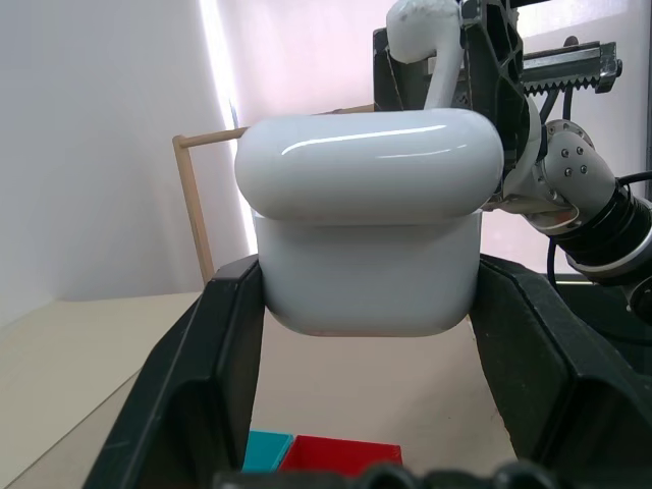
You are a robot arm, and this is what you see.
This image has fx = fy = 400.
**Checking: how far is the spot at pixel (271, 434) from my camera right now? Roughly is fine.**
approximately 285 mm

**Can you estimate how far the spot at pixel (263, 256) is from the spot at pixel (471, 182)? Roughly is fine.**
approximately 46 mm

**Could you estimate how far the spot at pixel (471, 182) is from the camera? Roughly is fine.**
approximately 71 mm

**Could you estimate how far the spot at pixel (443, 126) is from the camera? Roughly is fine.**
approximately 71 mm

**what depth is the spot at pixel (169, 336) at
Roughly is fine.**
approximately 66 mm

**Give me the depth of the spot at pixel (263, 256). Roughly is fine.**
approximately 90 mm

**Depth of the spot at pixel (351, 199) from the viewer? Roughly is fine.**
approximately 74 mm

